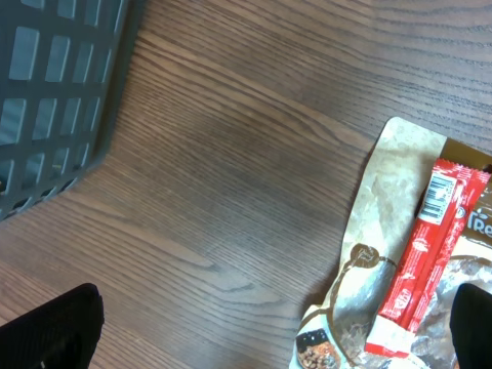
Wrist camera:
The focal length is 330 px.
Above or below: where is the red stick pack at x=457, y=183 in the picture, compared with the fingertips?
Above
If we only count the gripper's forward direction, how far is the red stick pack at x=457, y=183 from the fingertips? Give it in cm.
12.3 centimeters
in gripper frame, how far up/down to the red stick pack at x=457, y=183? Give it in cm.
Down by 2.2 centimeters
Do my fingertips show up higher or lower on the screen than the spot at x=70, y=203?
Lower
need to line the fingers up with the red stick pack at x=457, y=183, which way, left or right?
Right
